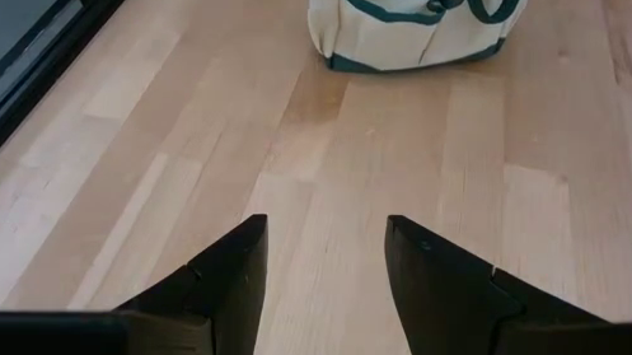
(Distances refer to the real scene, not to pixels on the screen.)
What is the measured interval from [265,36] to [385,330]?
310mm

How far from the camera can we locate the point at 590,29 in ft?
1.400

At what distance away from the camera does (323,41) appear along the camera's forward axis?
0.376 m

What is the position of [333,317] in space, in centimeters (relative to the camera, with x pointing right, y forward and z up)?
(1.1, 27.6, -9.2)

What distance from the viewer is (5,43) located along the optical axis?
174.0 cm

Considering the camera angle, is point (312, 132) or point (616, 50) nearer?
point (312, 132)

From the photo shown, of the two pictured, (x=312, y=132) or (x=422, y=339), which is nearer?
(x=422, y=339)

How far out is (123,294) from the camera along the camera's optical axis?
0.284 m

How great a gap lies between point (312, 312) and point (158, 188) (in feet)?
0.517

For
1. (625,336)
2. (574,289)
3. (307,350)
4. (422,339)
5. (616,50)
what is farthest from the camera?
(616,50)

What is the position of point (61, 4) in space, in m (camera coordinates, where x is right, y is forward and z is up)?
(-1.249, 1.890, 0.849)

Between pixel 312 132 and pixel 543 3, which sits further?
pixel 543 3

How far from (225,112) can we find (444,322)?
12.83 inches

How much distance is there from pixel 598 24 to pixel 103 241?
50.9 cm

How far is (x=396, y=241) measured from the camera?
9.8 cm

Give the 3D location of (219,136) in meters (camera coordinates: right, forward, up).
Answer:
(-0.086, 0.358, 0.036)

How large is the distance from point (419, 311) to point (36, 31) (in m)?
2.262

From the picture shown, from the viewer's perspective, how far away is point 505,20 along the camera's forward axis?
341 millimetres

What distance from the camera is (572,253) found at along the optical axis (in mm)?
300

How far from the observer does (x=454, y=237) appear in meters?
0.307

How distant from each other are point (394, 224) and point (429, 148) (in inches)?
10.29

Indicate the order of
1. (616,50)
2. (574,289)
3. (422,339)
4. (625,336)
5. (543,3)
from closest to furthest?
(625,336) < (422,339) < (574,289) < (616,50) < (543,3)

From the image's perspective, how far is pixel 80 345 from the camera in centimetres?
3.4
